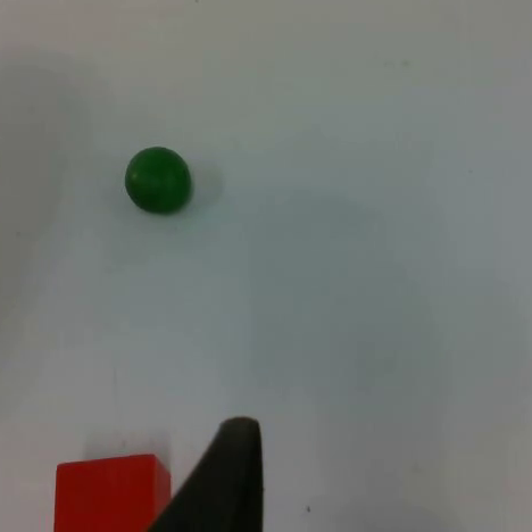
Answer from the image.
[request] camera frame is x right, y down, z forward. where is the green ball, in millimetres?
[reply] -87, -65, 454
